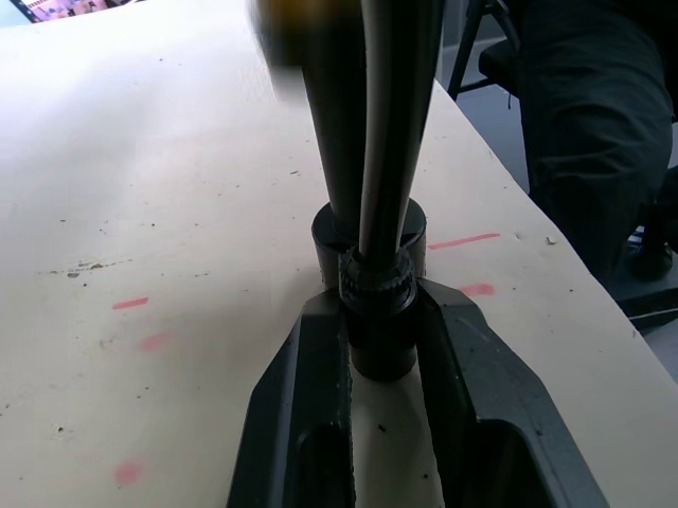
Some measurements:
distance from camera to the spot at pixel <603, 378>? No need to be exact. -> approx. 9 cm
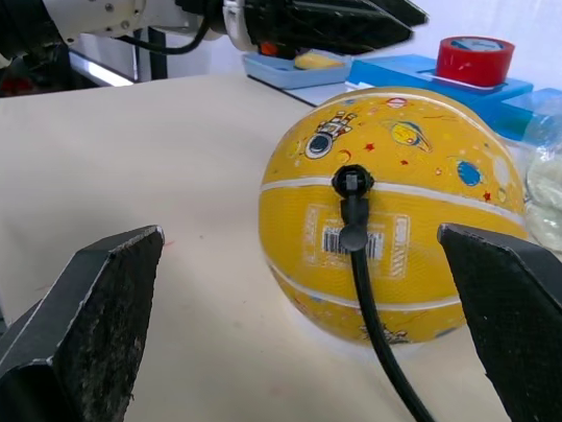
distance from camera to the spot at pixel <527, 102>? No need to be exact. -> approx. 51 cm
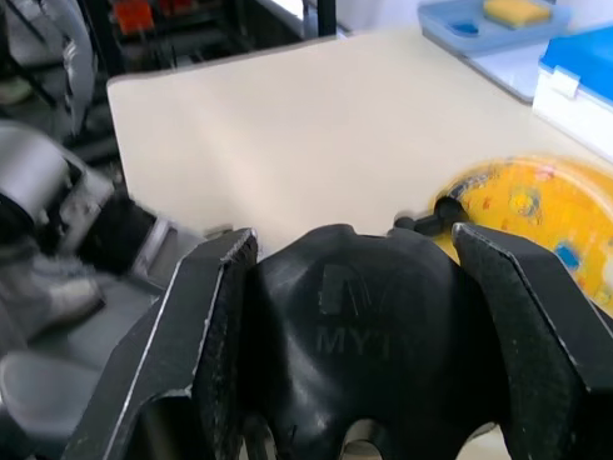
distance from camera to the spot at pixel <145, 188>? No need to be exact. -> approx. 57 cm
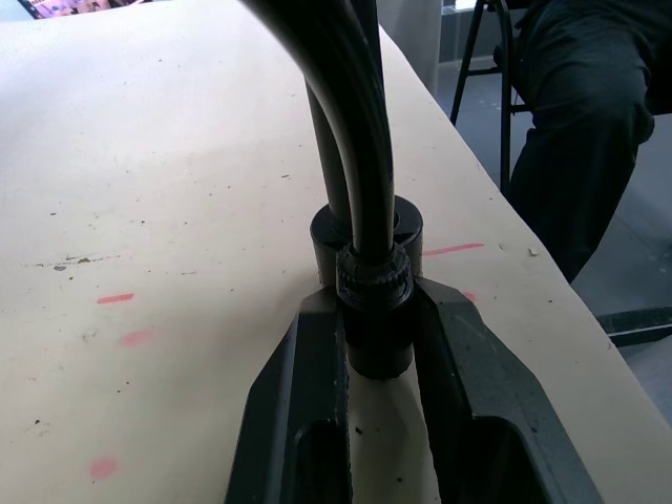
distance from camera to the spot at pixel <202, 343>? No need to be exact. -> approx. 11 cm
